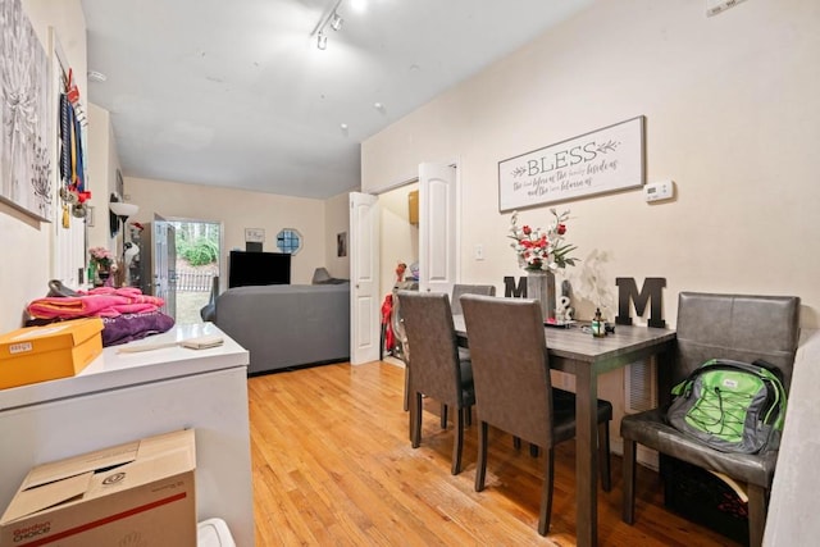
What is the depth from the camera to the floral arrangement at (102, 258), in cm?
292.2
